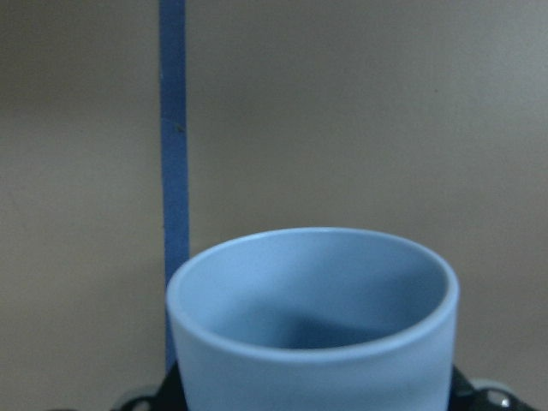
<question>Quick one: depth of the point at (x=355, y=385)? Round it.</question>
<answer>Depth: 10 cm.</answer>
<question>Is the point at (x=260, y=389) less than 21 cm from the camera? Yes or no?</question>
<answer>Yes</answer>
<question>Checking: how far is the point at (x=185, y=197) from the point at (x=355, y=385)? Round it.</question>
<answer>Best guess: 10 cm.</answer>
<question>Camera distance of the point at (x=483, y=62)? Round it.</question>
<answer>Close to 17 cm.</answer>
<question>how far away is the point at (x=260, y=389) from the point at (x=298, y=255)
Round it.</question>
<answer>Around 7 cm, point to point.</answer>
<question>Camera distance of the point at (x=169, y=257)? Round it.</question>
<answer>The point at (x=169, y=257) sits about 16 cm away.</answer>
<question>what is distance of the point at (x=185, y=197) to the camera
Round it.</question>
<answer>16 cm, roughly.</answer>
